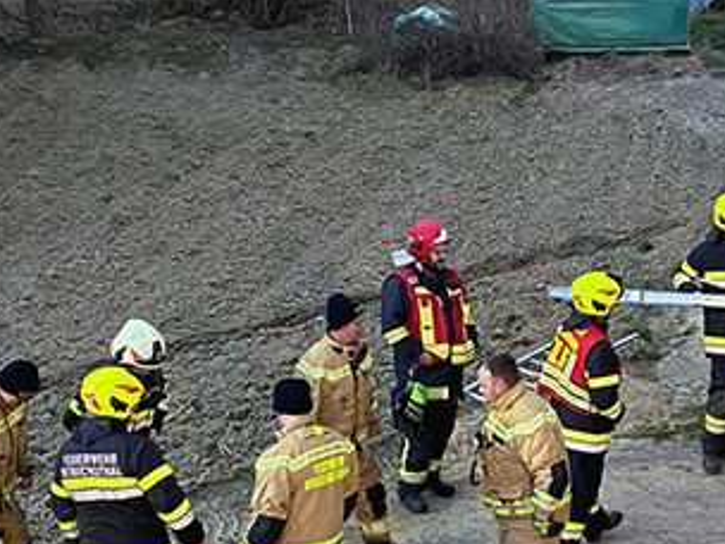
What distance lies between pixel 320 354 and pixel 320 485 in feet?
6.30

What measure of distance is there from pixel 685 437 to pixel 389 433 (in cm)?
205

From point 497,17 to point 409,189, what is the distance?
7.62 m

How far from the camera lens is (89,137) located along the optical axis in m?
22.4

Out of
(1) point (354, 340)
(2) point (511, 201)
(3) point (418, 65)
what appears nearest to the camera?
(1) point (354, 340)

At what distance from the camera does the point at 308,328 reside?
1429 cm

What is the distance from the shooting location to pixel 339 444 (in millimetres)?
7594

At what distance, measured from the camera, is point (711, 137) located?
21.8 m

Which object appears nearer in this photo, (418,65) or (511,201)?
(511,201)

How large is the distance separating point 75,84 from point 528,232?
10.4m

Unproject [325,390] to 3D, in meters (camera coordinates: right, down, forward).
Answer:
(-0.19, 0.62, 9.25)

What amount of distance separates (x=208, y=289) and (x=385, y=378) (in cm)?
282

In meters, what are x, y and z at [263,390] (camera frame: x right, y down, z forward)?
(-0.71, 0.86, 12.75)

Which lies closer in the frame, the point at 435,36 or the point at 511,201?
the point at 511,201

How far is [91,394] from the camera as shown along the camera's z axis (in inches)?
310

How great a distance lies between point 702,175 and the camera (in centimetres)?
1987

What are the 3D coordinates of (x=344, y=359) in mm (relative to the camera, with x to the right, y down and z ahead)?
(-90, 464, 9316)

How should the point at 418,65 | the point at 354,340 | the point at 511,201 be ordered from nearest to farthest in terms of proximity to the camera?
1. the point at 354,340
2. the point at 511,201
3. the point at 418,65

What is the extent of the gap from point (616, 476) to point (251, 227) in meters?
7.58

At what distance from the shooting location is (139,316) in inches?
581

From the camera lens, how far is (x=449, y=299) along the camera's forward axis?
997cm

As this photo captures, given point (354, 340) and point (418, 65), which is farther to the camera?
point (418, 65)

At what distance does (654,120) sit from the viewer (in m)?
22.8
